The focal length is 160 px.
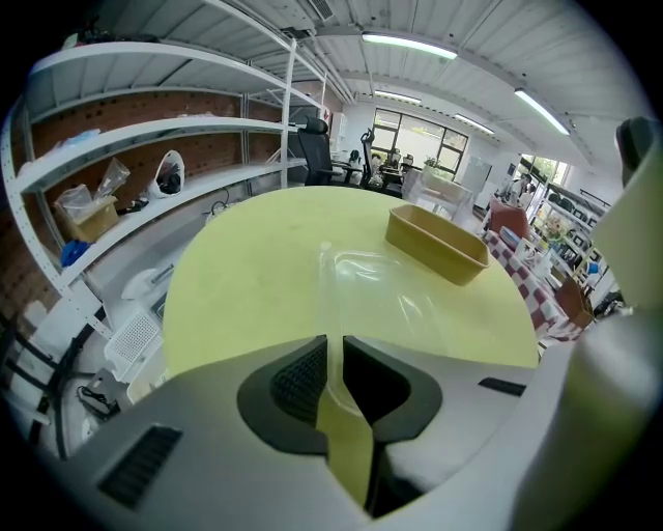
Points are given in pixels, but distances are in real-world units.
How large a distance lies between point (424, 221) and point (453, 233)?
0.06 m

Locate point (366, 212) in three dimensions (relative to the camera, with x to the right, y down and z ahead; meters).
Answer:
(0.080, -0.109, 0.338)

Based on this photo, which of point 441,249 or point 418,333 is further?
point 441,249

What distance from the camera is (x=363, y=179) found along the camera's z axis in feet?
6.45

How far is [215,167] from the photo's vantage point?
4.437 ft

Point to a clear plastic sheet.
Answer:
[373, 285]

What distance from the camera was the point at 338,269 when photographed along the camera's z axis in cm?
18.8

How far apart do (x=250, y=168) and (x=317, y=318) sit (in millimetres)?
1731

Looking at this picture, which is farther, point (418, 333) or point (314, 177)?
point (314, 177)

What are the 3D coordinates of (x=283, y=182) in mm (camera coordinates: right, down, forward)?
(-557, -931, 1702)

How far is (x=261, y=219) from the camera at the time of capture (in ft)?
0.84

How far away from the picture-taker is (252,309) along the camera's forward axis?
13.3 centimetres

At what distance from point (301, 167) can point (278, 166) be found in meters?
1.23

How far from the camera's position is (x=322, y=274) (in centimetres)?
17.8

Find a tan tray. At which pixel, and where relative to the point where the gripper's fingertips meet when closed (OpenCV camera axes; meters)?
[435,242], offset (0.129, -0.077, 0.071)

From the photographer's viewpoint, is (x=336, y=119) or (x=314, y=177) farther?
(x=336, y=119)

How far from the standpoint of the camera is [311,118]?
124.8 cm

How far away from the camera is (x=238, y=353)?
4.06 inches

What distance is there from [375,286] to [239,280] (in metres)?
0.15
